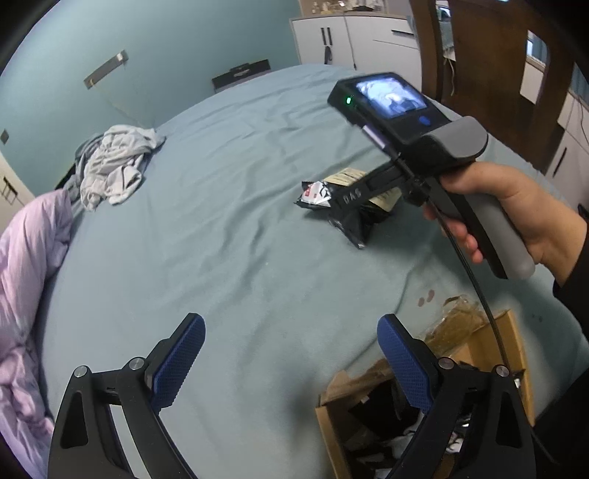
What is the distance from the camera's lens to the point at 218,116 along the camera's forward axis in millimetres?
510

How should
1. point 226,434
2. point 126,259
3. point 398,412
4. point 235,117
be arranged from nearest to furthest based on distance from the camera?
point 398,412, point 226,434, point 126,259, point 235,117

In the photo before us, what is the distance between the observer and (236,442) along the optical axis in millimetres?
158

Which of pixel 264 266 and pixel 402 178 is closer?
pixel 402 178

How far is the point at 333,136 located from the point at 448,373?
388 millimetres

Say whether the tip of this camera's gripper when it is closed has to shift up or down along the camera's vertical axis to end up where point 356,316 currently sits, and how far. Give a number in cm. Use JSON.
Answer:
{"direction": "down", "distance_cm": 2.9}

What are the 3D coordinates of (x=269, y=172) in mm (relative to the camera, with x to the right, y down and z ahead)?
(-34, -120, 334)

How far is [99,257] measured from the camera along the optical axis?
0.328 metres

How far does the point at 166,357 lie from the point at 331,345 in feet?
0.525

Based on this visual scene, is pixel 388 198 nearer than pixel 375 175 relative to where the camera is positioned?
No

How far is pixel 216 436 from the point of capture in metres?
0.162

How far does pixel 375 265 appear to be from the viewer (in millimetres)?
231

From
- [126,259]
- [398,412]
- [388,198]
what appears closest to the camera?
[398,412]

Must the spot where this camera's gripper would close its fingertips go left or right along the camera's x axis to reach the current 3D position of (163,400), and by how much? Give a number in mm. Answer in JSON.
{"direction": "left", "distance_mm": 46}

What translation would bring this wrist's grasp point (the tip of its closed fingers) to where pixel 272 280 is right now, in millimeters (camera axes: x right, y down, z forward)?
(-21, -2, 112)

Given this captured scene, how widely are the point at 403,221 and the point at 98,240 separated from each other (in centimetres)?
56.4

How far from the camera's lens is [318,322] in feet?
0.693

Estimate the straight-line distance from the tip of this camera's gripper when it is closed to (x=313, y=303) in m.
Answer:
0.096

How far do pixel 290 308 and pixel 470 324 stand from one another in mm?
166

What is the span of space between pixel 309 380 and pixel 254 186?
0.876 feet

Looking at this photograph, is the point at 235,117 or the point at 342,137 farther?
the point at 235,117

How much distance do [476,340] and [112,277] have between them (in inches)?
19.79

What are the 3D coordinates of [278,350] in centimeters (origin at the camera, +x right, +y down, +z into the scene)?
(-1.3, 9.6, 20.4)

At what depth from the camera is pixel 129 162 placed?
0.422 m

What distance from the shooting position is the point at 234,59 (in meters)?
1.071

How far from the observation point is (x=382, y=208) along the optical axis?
230mm

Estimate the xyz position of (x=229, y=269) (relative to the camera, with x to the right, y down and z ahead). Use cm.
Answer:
(-7.4, 2.2, 25.9)
